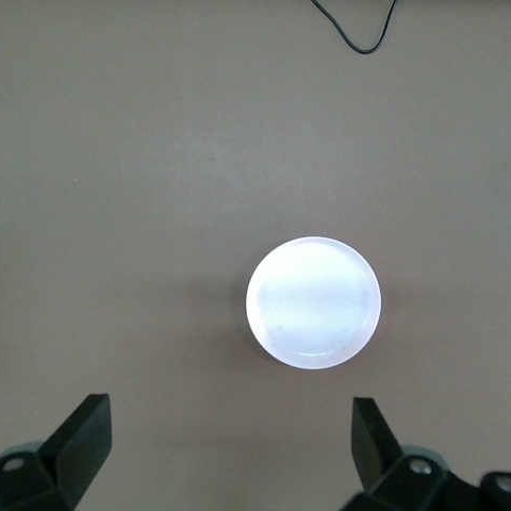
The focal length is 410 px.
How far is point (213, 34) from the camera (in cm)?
55.4
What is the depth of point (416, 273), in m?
0.579
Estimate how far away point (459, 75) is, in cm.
55.3
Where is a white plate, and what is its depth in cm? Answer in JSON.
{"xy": [313, 298], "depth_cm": 58.0}
